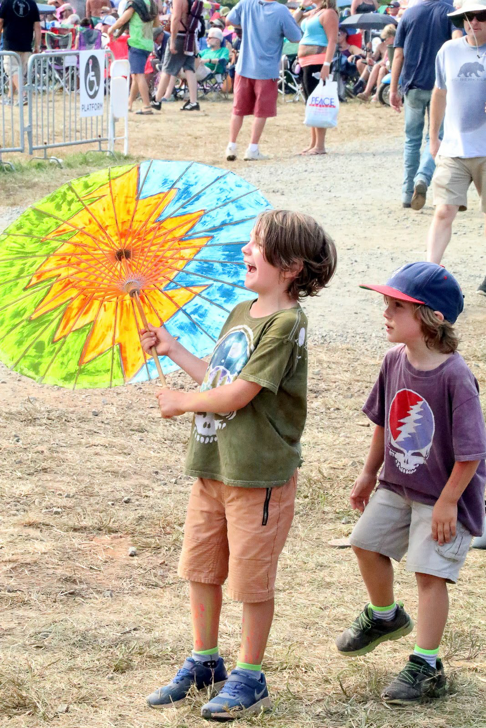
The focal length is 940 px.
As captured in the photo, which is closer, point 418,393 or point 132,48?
point 418,393

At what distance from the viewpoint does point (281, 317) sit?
2529 millimetres

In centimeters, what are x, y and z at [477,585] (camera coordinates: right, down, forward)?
(87, 82, 348)

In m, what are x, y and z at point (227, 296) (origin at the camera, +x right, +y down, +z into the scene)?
(-0.05, -0.22, 3.06)

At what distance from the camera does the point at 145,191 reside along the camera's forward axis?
2.86m

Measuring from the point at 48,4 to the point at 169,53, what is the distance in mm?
11310

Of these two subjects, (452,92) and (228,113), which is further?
(228,113)

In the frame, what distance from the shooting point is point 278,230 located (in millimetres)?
2564

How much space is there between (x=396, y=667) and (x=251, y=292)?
1.28m

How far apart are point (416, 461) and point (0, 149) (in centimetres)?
936

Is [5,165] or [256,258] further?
[5,165]

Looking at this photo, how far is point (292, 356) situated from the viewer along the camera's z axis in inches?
100

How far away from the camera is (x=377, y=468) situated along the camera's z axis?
2.90 metres

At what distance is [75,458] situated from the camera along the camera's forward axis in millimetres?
4480

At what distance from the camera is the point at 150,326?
2883 millimetres

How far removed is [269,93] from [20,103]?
2969 millimetres

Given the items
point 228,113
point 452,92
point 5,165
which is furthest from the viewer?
point 228,113

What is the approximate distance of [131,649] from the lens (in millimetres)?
2980

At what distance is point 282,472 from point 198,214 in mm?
907

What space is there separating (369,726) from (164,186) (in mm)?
1681

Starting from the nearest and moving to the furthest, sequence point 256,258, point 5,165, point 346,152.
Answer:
point 256,258
point 5,165
point 346,152

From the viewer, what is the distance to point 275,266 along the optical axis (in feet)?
8.49

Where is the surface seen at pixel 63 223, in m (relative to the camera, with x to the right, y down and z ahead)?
(-0.54, -0.42, 2.80)
